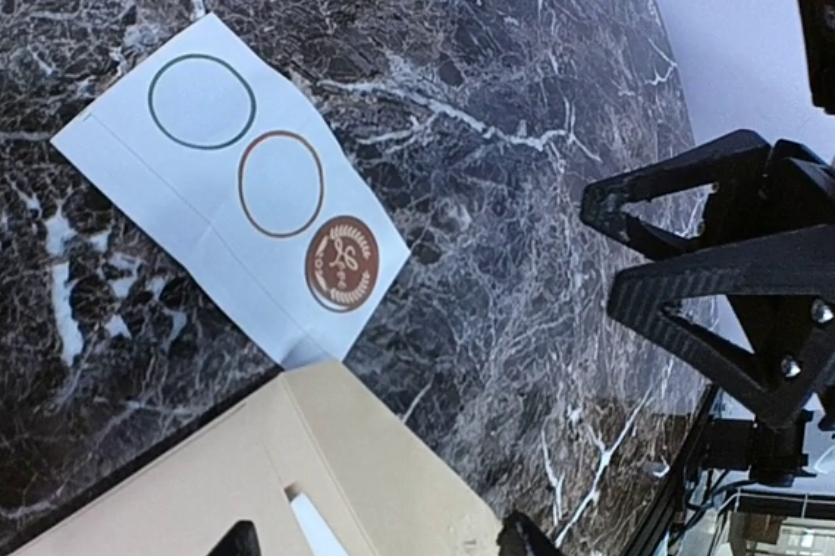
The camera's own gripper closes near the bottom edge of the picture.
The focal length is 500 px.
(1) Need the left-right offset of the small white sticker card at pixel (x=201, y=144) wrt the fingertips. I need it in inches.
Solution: 2.0 inches left, more or less.
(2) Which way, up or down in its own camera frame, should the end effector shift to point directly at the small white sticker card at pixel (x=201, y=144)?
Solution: Shift up.
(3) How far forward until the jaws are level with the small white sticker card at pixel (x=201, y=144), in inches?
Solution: 2.9 inches.
